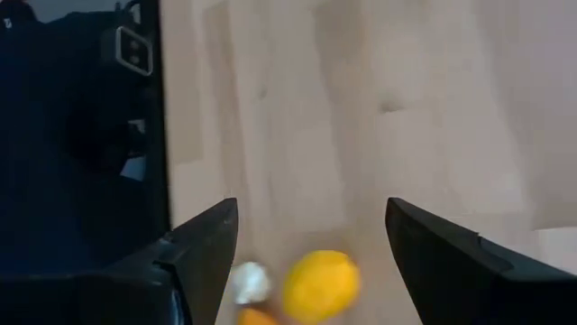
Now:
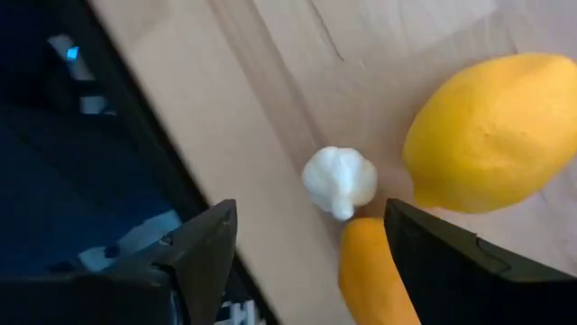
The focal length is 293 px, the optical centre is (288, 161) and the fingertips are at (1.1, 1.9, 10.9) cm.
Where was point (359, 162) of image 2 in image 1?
[262, 276]
